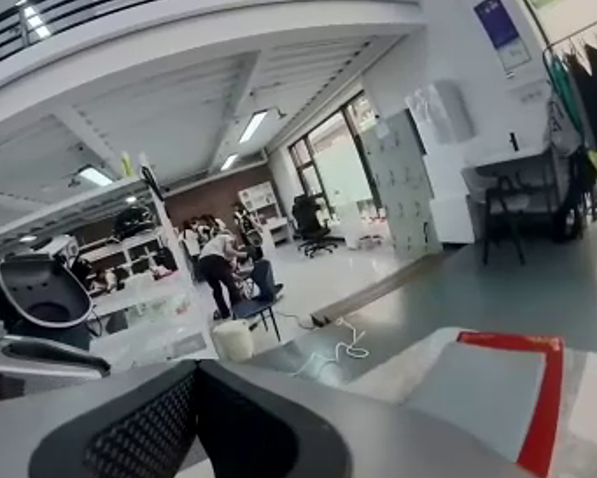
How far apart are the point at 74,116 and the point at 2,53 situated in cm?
96.9

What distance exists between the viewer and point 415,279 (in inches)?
102.82

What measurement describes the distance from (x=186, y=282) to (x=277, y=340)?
130.0 cm

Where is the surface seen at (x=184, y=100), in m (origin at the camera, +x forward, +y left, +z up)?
(2.820, 1.302, 1.745)

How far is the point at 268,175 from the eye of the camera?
17.665 ft

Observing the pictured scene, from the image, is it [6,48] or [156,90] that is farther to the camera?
[156,90]

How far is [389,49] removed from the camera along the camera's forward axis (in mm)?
3189

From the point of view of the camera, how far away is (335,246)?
5.656 m

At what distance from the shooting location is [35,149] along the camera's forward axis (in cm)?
192.9

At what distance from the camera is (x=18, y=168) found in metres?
2.006

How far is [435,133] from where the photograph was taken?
9.523 ft

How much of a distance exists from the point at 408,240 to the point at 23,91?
14.726ft

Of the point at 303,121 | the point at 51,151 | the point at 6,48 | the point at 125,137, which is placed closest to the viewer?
the point at 6,48

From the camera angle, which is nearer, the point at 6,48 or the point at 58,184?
the point at 6,48

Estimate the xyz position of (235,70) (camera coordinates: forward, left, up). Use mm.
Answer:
(2702, 607, 1951)

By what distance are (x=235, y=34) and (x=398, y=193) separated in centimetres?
277.6

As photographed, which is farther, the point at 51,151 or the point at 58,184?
the point at 58,184

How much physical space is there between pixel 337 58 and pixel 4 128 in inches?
159.35

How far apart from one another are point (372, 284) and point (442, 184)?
4.436 ft

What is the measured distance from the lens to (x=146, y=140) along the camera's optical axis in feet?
10.858

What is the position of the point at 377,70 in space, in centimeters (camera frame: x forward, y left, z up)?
(352.6, -124.3, 230.1)

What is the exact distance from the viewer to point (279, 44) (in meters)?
2.066

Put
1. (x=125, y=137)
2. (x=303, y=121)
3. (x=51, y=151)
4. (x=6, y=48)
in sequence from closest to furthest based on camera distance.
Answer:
(x=6, y=48) → (x=51, y=151) → (x=125, y=137) → (x=303, y=121)
